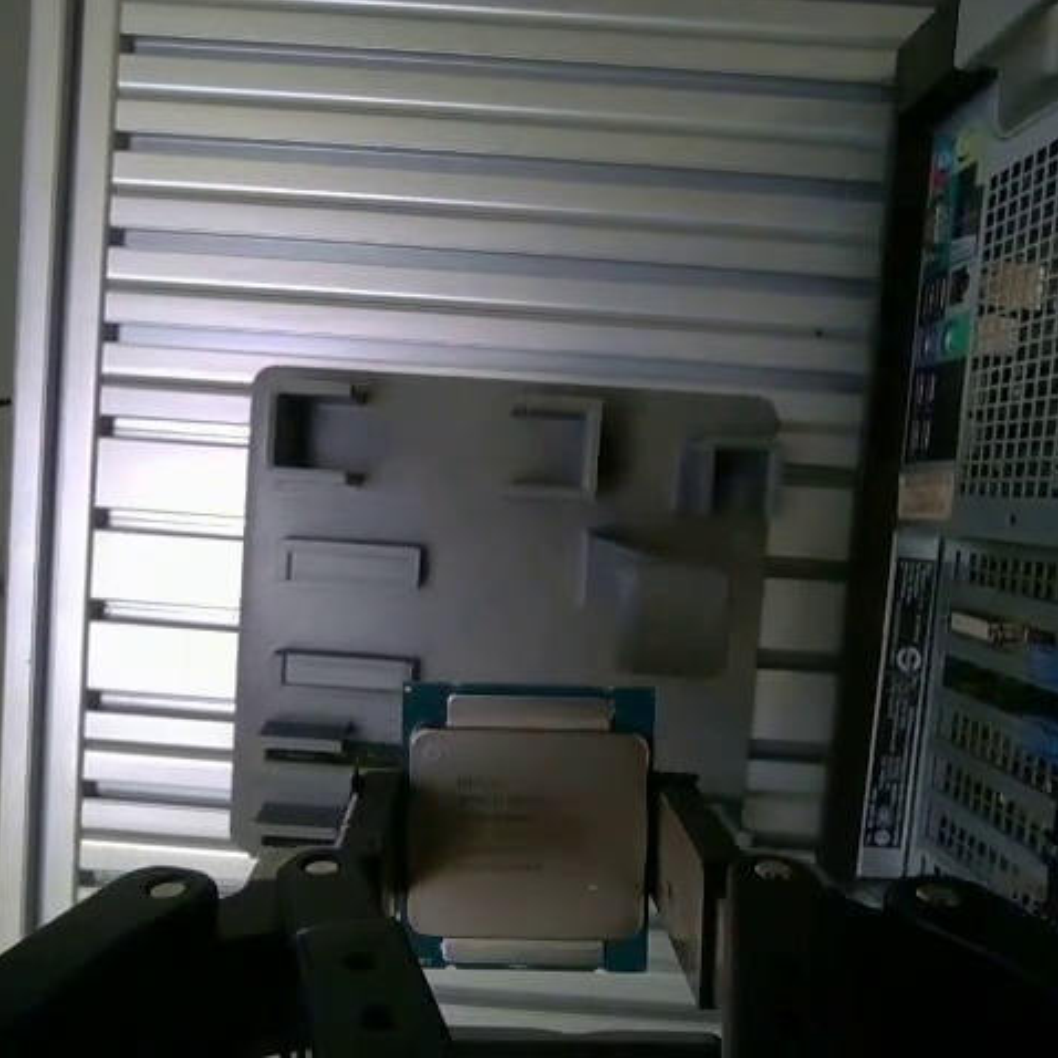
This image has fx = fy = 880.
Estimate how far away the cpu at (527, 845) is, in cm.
15.8
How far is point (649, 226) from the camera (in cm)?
36.2
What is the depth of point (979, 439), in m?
0.297
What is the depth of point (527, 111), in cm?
36.0
